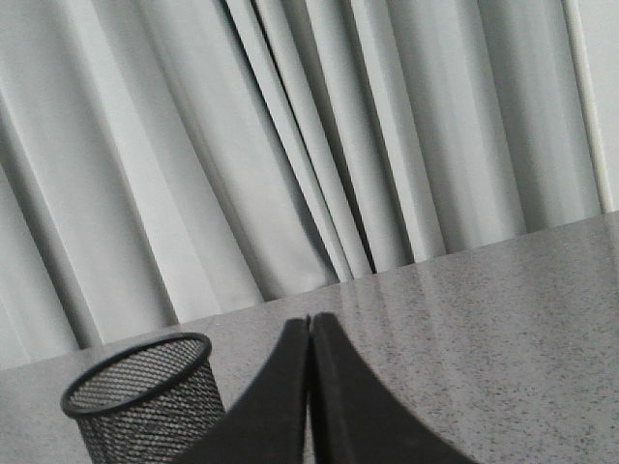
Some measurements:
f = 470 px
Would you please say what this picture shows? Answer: The picture shows a dark mesh container on a speckled grey surface in front of a pale curtain, with a blurry dark gripper at the bottom edge.
Looking at this photo, what's the depth of the spot at (178, 116)? Round it. Tell me briefly. Answer: Depth: 0.67m.
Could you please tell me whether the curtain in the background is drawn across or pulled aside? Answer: The curtain is drawn across the background.
Quick one: the spot at (537, 47) or the spot at (290, 352), which is farther out from the camera? Tell me briefly. Answer: The spot at (537, 47) is deeper.
Compute the depth of the bucket at (146, 398) in camera coordinates. Round it. Tell me briefly. Answer: 0.26m, roughly.
Of the two, the spot at (465, 372) and the spot at (283, 421), which one is farther back? Tell me briefly. Answer: That's the spot at (465, 372).
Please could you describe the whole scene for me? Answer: A speckled grey surface stretches across the view, with a long, pale pleated curtain hanging behind it. A round-rimmed dark mesh container stands at the lower left, and the dark, out-of-focus tip of a gripper pokes up from the bottom. The view is tilted, and the colours are almost entirely grey and black.
